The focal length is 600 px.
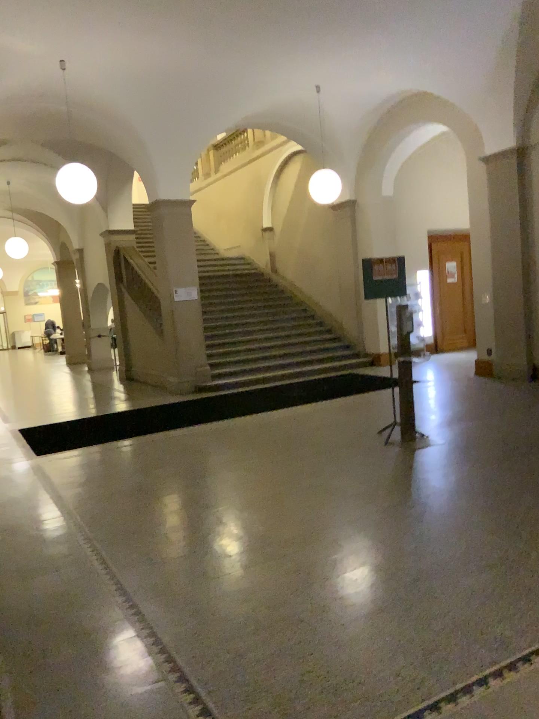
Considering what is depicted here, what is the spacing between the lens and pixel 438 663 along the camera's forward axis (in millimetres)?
2383

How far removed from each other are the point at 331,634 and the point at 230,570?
2.79 feet

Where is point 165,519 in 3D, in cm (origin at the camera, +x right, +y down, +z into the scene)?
(-72, 117, 418)

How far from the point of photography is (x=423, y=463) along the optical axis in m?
4.95

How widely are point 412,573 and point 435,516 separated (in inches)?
31.6

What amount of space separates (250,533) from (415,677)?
1.67 m

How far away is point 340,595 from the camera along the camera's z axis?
2963 millimetres

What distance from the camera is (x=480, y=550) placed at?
3344 mm

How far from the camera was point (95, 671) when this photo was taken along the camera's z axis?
2494 mm

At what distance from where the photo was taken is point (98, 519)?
4.28 meters

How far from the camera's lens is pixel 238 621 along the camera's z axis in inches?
110

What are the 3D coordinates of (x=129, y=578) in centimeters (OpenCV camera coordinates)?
(-77, 125, 331)

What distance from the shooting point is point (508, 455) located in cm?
494

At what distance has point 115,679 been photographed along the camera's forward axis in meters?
2.43

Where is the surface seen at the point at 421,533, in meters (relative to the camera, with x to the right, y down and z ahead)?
(0.92, 1.10, 3.62)
